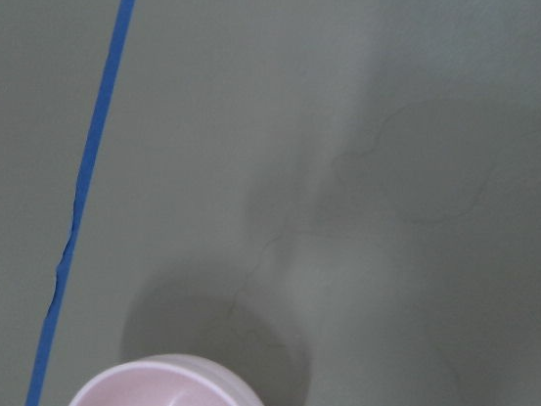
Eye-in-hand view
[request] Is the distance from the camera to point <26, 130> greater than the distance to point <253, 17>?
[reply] Yes.
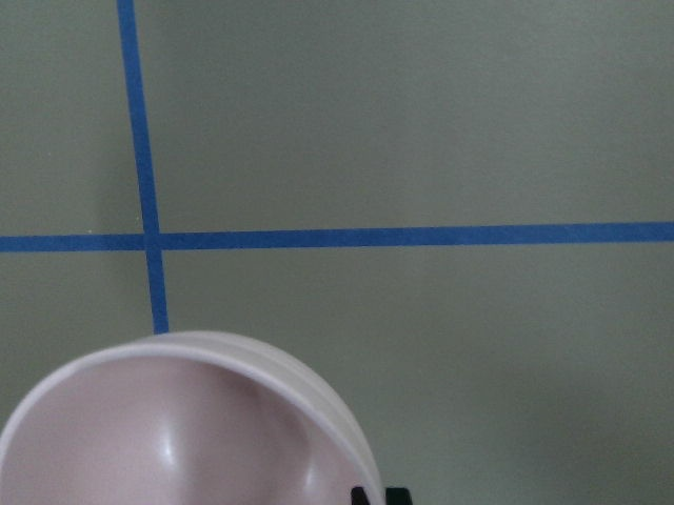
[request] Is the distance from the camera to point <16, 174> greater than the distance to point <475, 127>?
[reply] Yes.
